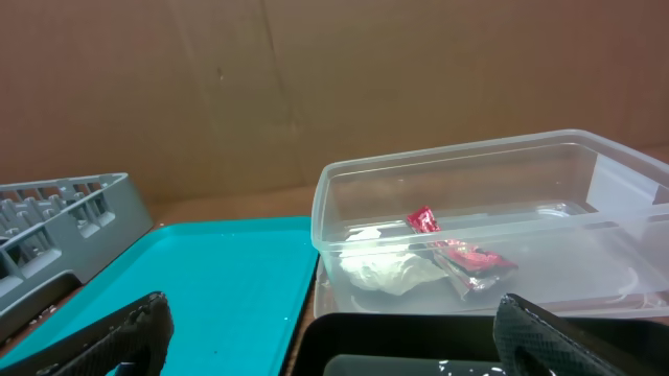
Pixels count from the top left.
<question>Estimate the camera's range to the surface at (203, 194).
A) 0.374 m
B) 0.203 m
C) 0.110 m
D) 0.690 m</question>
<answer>D) 0.690 m</answer>
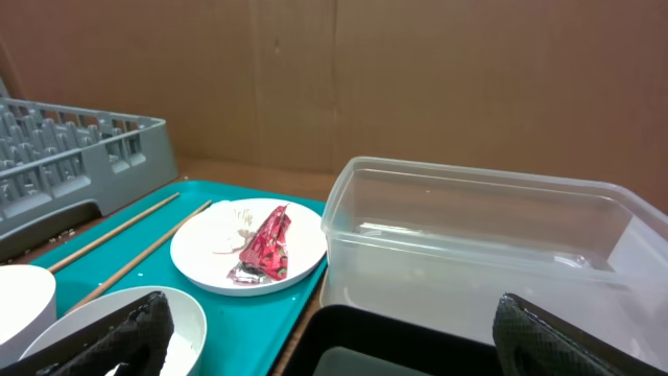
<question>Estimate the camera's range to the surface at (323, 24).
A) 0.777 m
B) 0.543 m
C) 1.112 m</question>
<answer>B) 0.543 m</answer>
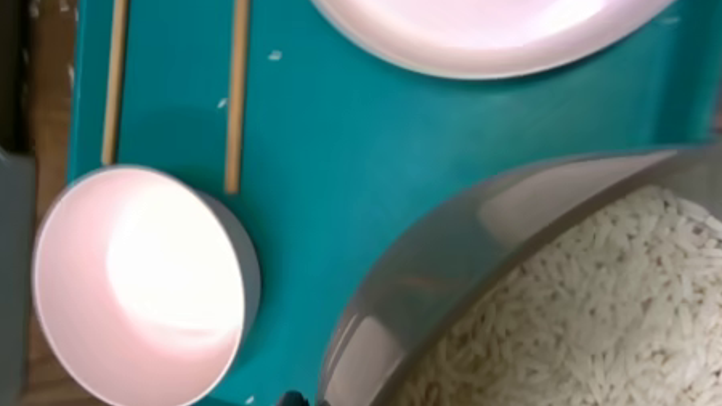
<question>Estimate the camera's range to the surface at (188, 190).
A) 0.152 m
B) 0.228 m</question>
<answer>B) 0.228 m</answer>
